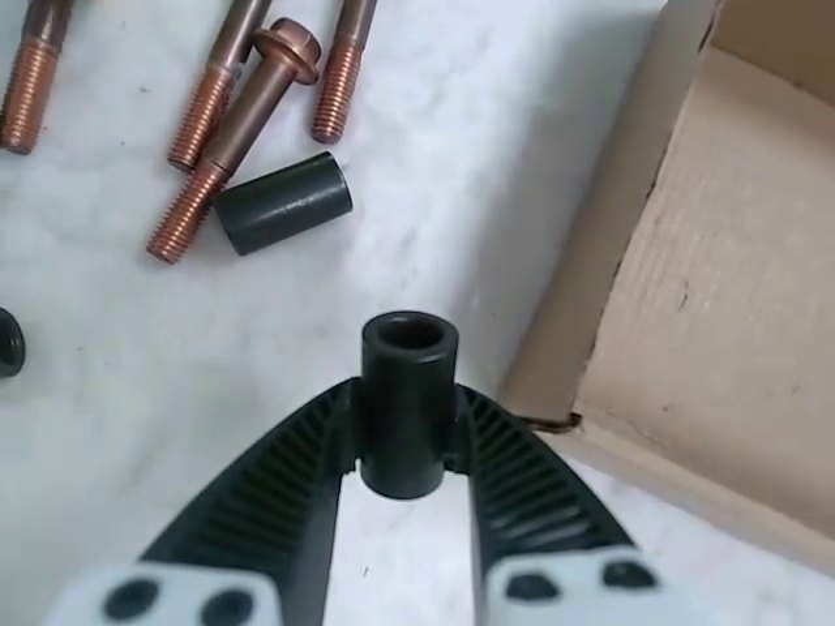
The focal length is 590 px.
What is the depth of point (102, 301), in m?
0.163
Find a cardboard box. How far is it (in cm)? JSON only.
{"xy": [731, 287], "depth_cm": 18.8}
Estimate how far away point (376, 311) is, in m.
0.174
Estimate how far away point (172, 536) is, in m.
0.084
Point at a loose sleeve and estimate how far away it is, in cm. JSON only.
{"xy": [283, 204], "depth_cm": 16.1}
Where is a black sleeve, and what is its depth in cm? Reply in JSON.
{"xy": [409, 380], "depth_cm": 11.2}
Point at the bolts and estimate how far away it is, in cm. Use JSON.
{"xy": [240, 124], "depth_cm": 16.6}
